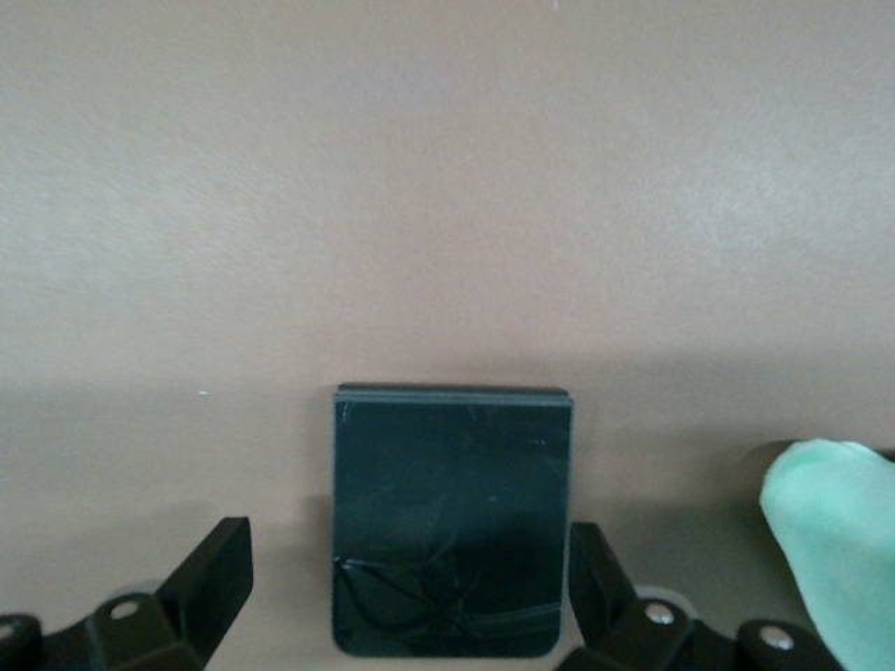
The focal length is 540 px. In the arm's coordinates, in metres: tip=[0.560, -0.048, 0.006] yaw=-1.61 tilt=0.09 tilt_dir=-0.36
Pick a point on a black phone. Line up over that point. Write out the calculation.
Black phone: at (450, 519)
Going straight down, the gripper lands at: (415, 534)
Offset right in the image ≈ 0.011 m
Offset up in the image ≈ 0.006 m
Image right, in the arm's axes = (cos(yaw), sin(yaw)) = (cos(-1.61), sin(-1.61)) = (-0.039, -0.999)
Image up, in the arm's axes = (-sin(yaw), cos(yaw)) = (0.999, -0.039)
Move = offset right × image right + offset up × image up = 0.011 × (-0.039, -0.999) + 0.006 × (0.999, -0.039) = (0.006, -0.011) m
New position = tip + move = (0.560, -0.048) + (0.006, -0.011) = (0.566, -0.059) m
Distance to move = √(0.006² + (-0.011)²) = 0.013 m
Lined up before the move (within 0.02 m)? 0.013 < 0.02, so yes
